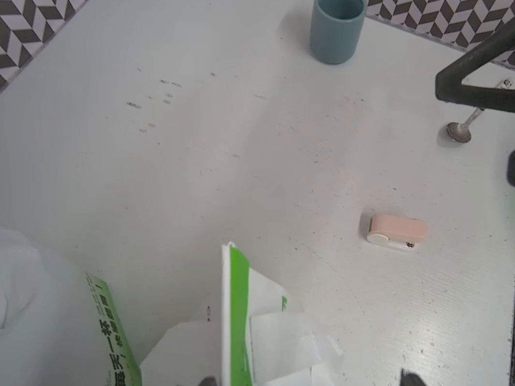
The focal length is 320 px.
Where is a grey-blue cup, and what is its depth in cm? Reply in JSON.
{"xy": [339, 6], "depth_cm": 47.8}
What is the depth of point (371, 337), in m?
0.351
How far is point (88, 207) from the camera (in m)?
0.381
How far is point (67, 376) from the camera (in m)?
0.216
